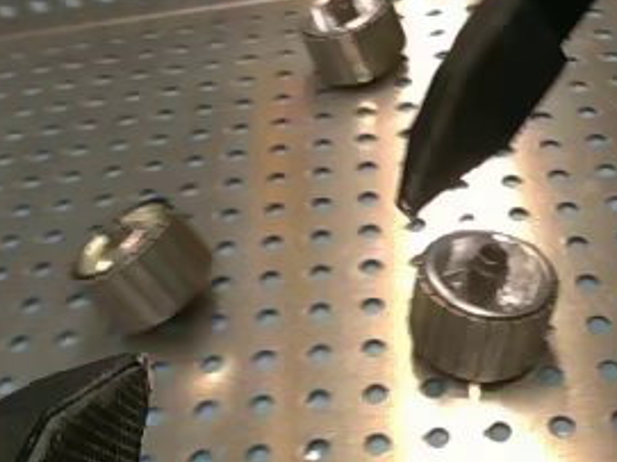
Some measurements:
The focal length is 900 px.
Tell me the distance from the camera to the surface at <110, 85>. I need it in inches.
Approximately 15.6 inches
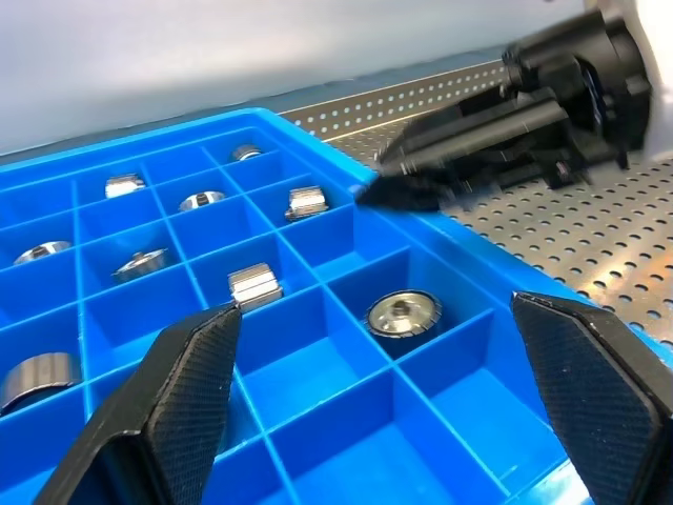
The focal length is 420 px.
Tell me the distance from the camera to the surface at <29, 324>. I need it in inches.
Approximately 7.7 inches
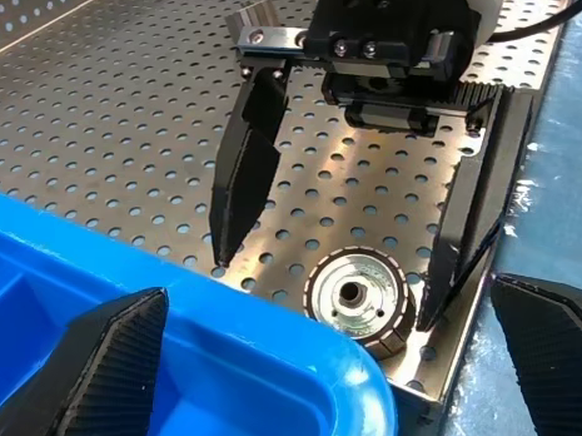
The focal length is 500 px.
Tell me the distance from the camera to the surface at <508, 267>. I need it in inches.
Approximately 10.5 inches
